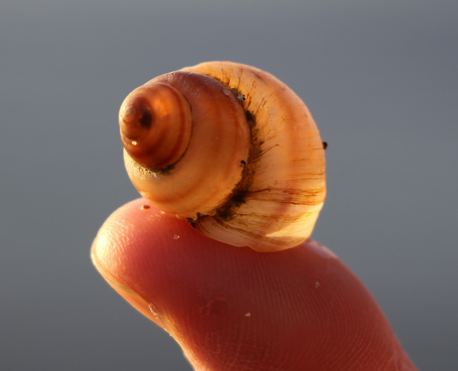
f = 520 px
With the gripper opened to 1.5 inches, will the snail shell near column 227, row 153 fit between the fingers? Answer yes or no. Yes.
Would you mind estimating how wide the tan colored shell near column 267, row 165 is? I'd estimate 0.6 inches.
